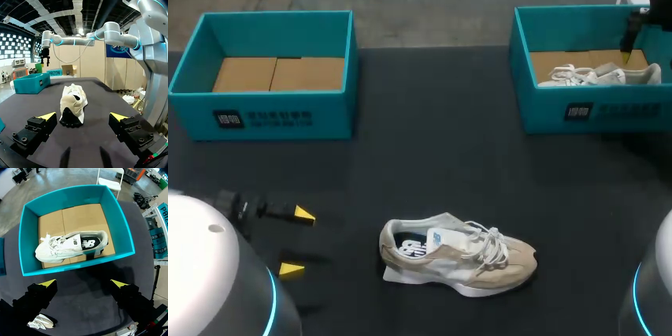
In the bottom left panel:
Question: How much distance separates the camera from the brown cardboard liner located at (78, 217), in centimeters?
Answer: 33.1 cm.

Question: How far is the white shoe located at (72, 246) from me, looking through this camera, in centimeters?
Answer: 21.7 cm.

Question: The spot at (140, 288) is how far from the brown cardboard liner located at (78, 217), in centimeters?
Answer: 54.0 cm.

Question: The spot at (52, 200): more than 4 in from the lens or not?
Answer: Yes.

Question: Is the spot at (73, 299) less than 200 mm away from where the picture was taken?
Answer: No.

